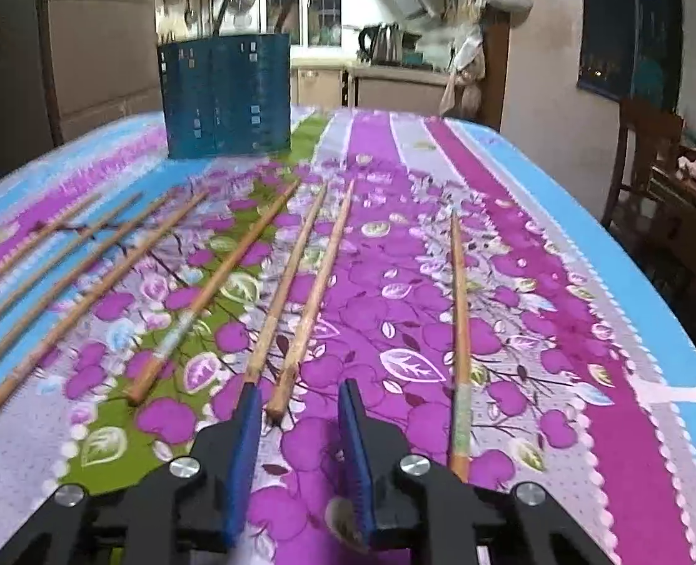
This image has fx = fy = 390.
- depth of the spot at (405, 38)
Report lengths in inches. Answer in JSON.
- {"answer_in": 76.1}
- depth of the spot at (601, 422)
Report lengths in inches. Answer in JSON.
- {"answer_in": 5.4}
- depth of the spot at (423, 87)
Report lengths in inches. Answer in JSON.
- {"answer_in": 62.3}
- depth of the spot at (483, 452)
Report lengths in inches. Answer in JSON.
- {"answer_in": 5.0}
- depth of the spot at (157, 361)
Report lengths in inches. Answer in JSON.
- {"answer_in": 5.7}
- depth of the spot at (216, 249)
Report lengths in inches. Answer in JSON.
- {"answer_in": 9.1}
